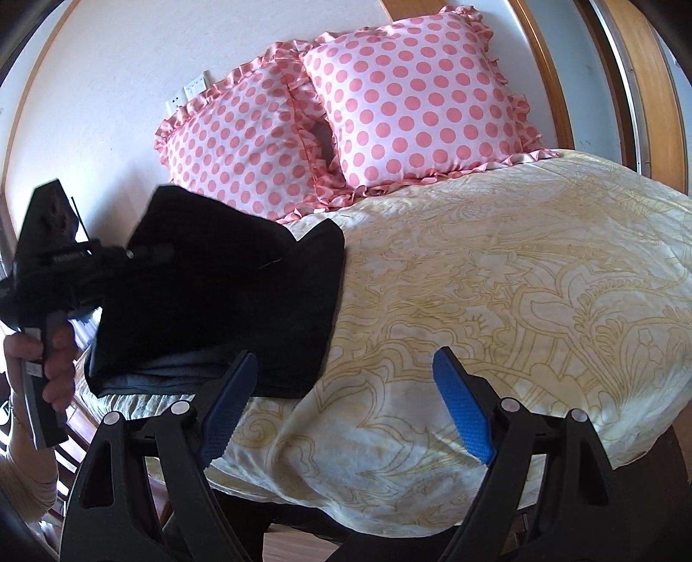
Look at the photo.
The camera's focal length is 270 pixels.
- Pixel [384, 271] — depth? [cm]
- Roughly 22.4 cm.
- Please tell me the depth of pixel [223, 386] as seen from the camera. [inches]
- It's about 3.3 in away.
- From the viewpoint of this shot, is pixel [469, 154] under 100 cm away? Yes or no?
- yes
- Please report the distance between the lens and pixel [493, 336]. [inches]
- Pixel [493, 336] sits about 4.9 in away.
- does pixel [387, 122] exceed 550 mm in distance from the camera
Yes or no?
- no
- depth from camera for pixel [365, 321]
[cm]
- 16.8 cm from the camera.
